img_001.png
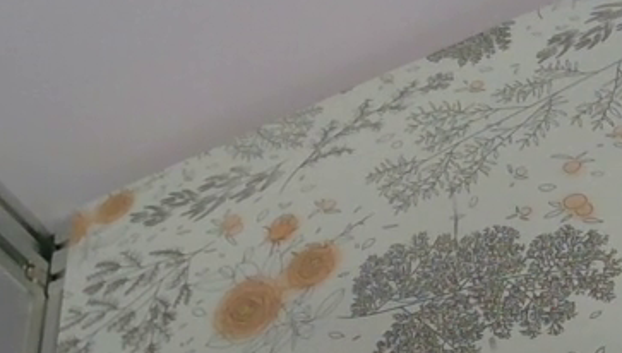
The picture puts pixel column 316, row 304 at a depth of 14.9 in.
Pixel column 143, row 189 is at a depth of 20.1 in.
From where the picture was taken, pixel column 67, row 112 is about 19.6 in away.
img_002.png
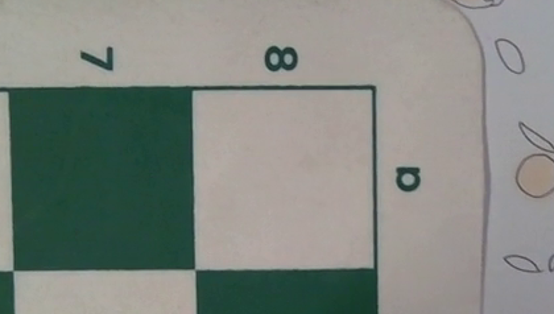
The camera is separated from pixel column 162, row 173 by 4.6 in.
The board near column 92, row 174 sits 4.6 in from the camera.
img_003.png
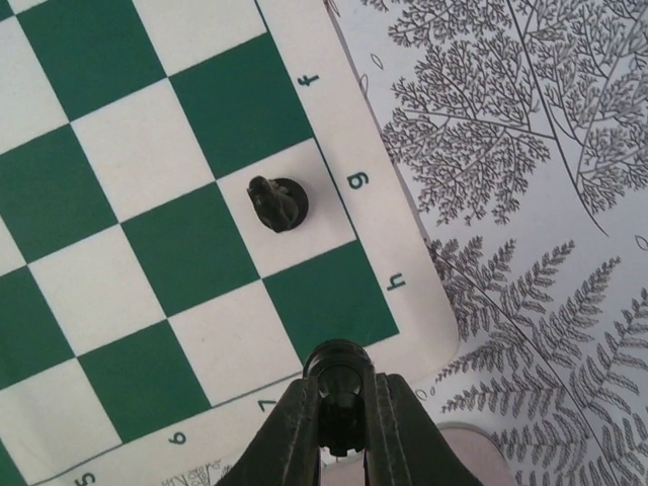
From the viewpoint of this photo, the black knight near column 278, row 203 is 4.9 in away.
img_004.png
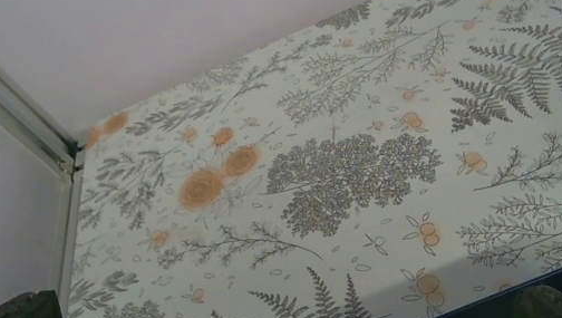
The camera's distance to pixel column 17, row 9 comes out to 16.9 in.
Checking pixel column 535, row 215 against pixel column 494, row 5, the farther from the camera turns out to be pixel column 494, row 5.
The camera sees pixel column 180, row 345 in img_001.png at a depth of 15.6 in.
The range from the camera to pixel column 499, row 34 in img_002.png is 4.7 in.
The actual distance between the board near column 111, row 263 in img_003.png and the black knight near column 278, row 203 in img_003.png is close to 2.8 in.
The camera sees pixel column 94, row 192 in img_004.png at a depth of 17.5 in.
